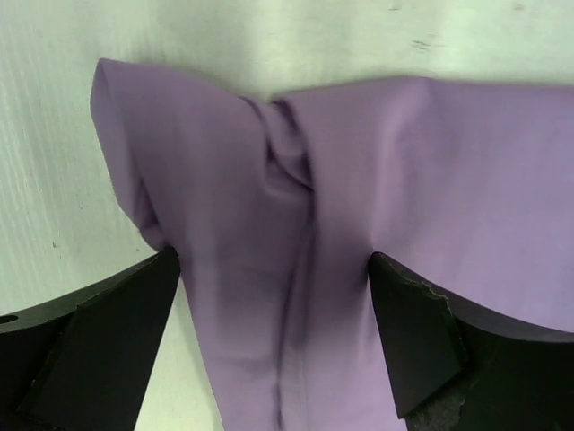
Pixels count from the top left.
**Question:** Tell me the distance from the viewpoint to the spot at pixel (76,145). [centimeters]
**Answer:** 15.0

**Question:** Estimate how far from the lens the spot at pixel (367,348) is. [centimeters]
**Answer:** 16.4

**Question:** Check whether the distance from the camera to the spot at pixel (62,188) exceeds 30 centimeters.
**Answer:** No.

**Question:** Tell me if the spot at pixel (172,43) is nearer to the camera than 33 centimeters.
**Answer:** Yes.

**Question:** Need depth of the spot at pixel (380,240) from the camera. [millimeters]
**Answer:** 152

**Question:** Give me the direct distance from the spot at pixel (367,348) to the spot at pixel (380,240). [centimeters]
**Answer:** 5.3

